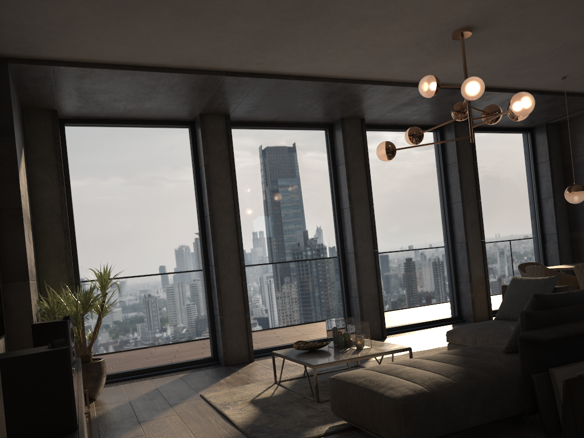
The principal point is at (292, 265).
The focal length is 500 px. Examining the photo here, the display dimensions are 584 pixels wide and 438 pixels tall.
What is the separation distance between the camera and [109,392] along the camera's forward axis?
5.19 m

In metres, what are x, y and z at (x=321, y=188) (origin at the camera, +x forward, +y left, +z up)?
(6.90, -0.40, 1.05)

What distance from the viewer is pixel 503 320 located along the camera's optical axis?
4851mm

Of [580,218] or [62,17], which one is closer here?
[62,17]

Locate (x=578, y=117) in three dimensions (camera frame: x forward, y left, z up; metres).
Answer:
(8.01, -4.55, 2.35)

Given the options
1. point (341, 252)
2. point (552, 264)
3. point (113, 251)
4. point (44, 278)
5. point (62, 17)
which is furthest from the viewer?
point (552, 264)

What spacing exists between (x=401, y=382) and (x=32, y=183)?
14.3ft

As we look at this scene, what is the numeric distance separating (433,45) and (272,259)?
3.13m

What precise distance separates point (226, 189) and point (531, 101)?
3470mm

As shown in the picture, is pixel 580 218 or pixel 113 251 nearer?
pixel 113 251

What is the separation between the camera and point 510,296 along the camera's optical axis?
4847 mm

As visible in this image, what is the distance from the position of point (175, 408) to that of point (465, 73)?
3.90m

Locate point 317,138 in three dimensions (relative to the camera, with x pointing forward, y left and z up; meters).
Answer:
(6.91, -0.36, 1.73)

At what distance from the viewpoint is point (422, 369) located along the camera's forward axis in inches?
126

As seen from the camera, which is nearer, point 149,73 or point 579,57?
point 149,73

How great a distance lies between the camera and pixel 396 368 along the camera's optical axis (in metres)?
3.23

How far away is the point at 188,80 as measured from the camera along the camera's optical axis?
4916 mm

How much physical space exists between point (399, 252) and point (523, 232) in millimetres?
2501

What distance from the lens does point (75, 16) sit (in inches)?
143

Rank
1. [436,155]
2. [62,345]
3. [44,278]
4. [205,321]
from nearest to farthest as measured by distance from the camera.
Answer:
[62,345]
[44,278]
[205,321]
[436,155]

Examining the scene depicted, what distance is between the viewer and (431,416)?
2.74m

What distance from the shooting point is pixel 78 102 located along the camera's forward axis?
205 inches

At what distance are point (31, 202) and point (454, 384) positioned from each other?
450 cm
